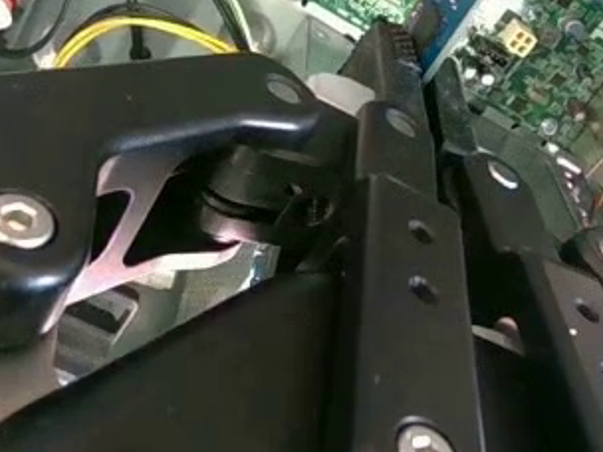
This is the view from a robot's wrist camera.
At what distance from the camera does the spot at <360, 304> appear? About 8.1 centimeters from the camera.
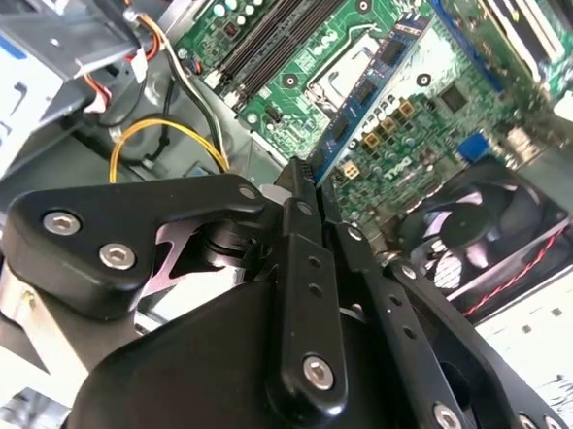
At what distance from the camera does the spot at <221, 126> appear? About 32.8 centimeters from the camera.
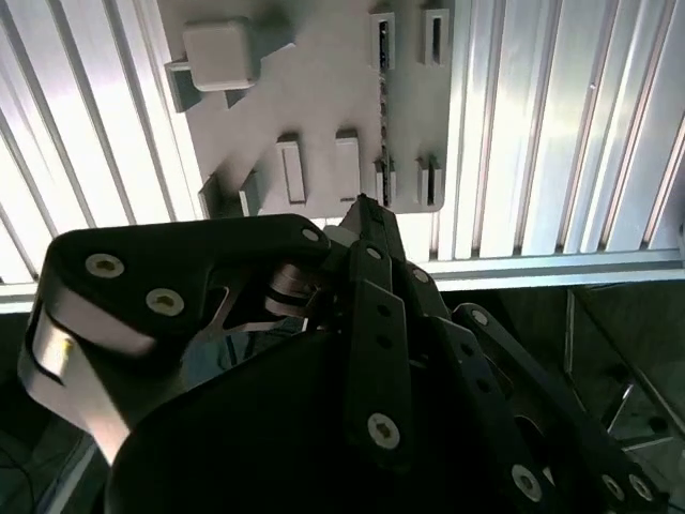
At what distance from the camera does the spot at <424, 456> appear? About 7.4 centimeters from the camera.
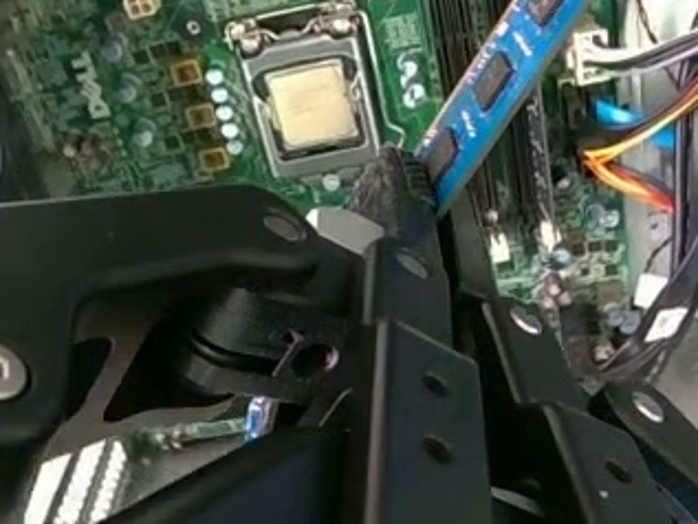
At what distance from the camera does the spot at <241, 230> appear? About 11.4 centimeters from the camera.
